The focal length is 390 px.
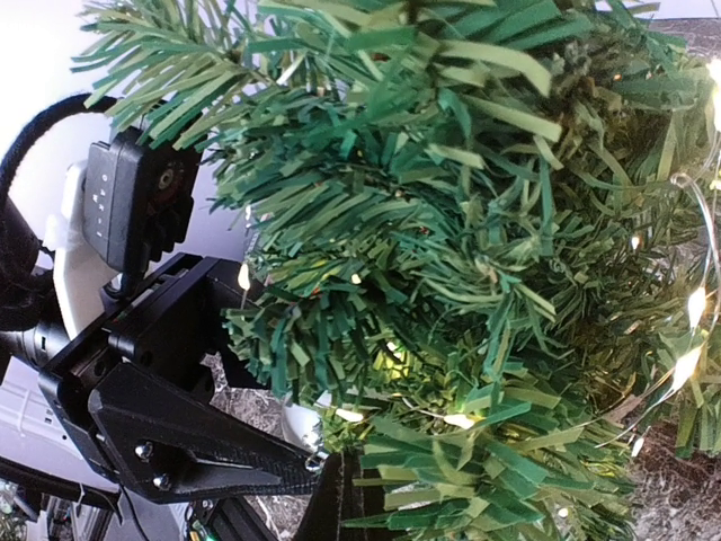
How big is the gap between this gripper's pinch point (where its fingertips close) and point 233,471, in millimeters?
56

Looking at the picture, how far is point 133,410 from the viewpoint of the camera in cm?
10.2

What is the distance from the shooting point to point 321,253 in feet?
0.28

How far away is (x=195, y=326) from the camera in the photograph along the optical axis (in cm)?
16.4

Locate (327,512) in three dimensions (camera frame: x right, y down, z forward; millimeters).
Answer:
(-5, 47, 66)

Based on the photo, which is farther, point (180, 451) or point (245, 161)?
point (180, 451)

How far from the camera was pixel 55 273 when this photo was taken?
0.11 m

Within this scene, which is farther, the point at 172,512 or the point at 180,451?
the point at 172,512

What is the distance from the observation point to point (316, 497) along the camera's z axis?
0.07m

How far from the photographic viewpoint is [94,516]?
1.989 ft

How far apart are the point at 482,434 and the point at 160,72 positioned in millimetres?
105

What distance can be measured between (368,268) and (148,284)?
11.9cm

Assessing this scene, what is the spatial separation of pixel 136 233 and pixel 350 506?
0.315 feet

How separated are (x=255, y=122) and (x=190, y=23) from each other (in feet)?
0.11

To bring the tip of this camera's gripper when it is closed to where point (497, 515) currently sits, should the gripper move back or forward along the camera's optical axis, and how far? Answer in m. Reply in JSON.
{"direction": "back", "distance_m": 0.033}

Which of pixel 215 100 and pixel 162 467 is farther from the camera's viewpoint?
pixel 162 467

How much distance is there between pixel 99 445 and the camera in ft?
0.37

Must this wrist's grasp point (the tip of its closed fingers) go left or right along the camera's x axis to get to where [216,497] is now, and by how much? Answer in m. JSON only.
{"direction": "left", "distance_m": 0.052}

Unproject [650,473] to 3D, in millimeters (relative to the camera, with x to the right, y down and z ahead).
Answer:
(187, 126, 166)

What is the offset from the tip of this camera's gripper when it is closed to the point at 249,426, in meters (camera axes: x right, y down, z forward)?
(-0.033, -0.002, 0.020)

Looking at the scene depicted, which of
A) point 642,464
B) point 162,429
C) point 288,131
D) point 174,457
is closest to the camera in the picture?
point 288,131

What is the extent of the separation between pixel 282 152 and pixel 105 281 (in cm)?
10.7

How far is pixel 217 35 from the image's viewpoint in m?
0.07

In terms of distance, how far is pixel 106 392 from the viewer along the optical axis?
0.10 metres

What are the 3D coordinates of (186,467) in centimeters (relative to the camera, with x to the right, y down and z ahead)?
(-6.4, 7.6, 12.8)

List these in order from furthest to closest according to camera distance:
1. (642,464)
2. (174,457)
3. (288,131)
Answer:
(642,464), (174,457), (288,131)

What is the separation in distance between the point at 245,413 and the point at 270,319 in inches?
16.76
